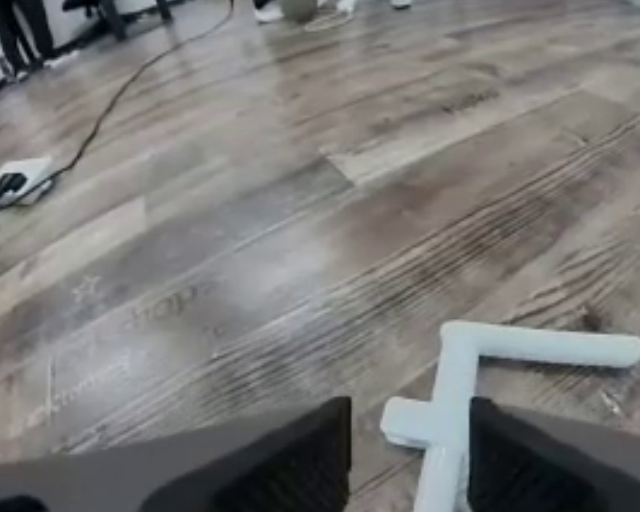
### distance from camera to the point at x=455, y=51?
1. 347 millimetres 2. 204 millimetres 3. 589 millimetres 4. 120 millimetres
3. 589 millimetres

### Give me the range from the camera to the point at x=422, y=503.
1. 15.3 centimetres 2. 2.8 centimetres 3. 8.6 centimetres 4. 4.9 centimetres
1. 15.3 centimetres

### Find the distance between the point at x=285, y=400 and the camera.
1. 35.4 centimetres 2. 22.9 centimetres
2. 22.9 centimetres

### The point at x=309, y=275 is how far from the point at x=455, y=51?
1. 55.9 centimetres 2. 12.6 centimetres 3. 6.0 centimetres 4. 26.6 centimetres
1. 55.9 centimetres

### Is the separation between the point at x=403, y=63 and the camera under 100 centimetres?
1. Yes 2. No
1. Yes

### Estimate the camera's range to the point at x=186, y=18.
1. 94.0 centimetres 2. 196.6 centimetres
2. 196.6 centimetres

